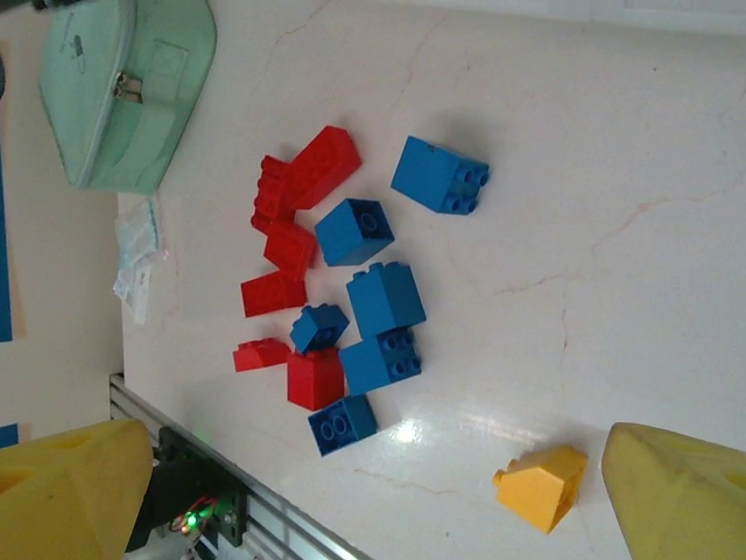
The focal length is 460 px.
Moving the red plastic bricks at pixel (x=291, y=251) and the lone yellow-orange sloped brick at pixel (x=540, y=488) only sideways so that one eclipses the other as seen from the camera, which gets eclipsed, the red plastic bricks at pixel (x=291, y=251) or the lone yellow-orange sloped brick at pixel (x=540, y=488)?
the red plastic bricks
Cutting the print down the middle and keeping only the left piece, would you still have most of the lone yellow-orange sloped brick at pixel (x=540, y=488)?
no
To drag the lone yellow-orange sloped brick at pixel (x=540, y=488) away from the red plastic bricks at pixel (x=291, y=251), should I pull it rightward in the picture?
yes
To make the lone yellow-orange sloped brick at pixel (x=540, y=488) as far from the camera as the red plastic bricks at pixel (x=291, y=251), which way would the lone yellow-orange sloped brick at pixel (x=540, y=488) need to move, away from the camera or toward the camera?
away from the camera
